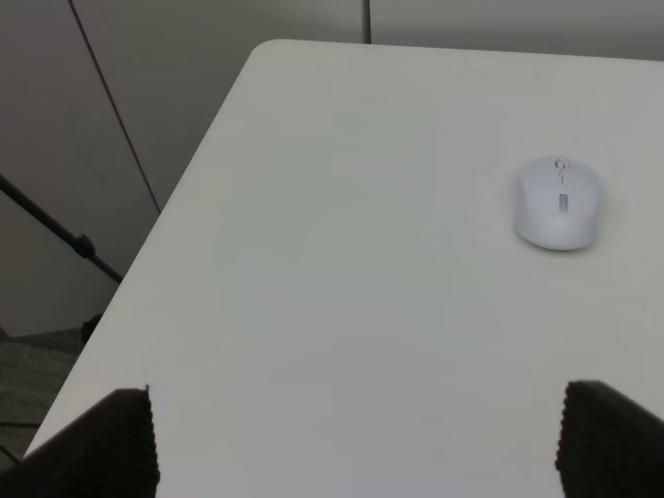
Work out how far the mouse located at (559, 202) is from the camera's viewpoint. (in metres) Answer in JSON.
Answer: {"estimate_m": 0.442}
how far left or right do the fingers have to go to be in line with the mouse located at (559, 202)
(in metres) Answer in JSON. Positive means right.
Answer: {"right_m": 0.153}
